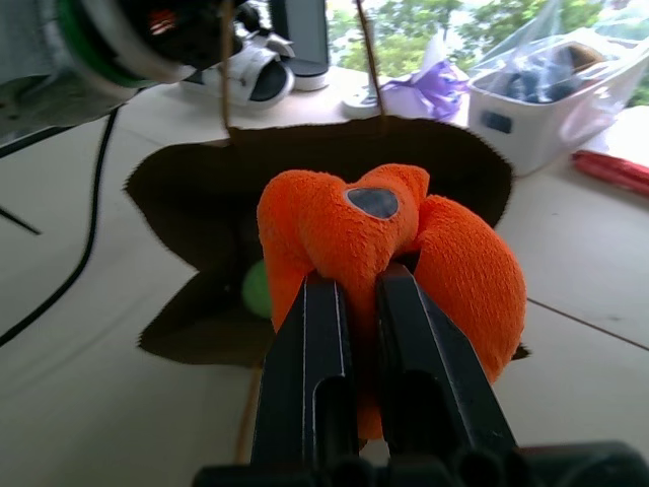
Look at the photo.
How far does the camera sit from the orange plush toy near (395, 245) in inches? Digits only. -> 3.8
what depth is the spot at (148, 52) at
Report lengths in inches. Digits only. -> 7.0
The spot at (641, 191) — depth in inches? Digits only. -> 15.8
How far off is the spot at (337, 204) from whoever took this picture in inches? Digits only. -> 3.8
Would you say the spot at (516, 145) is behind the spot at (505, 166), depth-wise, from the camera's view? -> Yes
